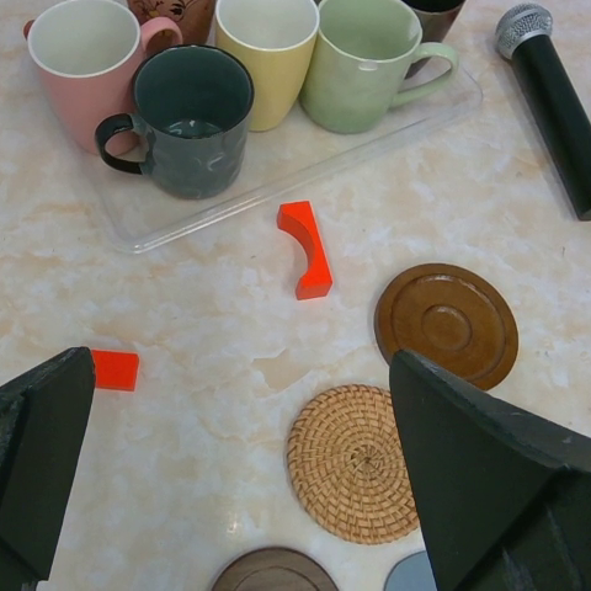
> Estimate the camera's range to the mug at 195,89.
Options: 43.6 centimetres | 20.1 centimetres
43.6 centimetres
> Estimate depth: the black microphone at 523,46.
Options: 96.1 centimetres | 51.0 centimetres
51.0 centimetres
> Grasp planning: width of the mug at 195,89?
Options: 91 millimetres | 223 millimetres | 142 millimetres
91 millimetres
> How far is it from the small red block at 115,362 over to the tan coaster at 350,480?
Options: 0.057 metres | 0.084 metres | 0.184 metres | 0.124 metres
0.184 metres
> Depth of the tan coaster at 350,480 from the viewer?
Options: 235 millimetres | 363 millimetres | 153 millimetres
363 millimetres
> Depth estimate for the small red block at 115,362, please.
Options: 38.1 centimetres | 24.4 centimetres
38.1 centimetres
